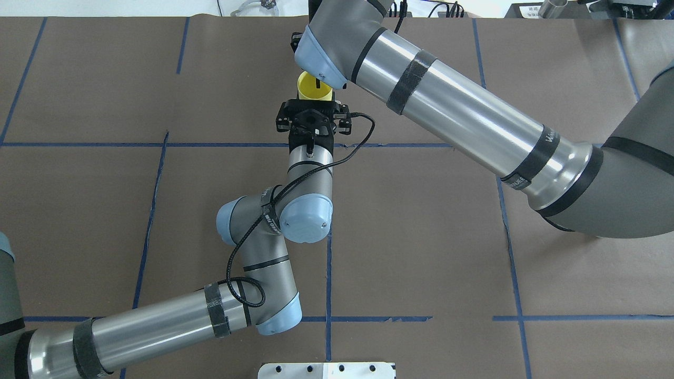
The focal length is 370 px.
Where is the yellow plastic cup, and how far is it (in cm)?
(308, 90), 73.9 cm
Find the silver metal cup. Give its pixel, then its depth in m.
(549, 9), 1.077 m
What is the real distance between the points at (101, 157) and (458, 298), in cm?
88.5
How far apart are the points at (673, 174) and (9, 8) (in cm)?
169.3
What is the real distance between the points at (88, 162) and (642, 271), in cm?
127.6
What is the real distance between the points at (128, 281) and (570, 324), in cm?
92.8
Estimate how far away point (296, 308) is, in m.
0.583
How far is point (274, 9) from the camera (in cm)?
117.4
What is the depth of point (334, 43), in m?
0.432
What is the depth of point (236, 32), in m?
1.021
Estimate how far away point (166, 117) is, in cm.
92.7
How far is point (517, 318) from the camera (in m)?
0.761
